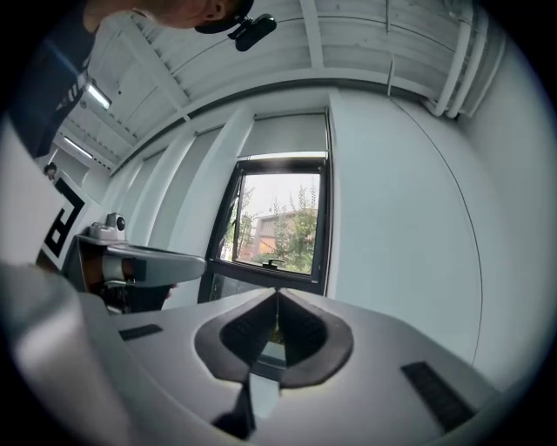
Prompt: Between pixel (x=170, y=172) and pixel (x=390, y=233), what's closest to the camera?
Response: Out of pixel (x=170, y=172) and pixel (x=390, y=233), closest to the camera is pixel (x=390, y=233).

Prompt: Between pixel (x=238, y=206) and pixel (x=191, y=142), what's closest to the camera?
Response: Out of pixel (x=238, y=206) and pixel (x=191, y=142), closest to the camera is pixel (x=238, y=206).

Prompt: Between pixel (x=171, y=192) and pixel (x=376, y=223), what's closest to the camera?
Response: Out of pixel (x=171, y=192) and pixel (x=376, y=223), closest to the camera is pixel (x=376, y=223).

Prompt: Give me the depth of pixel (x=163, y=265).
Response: The depth of pixel (x=163, y=265) is 9.5 cm.

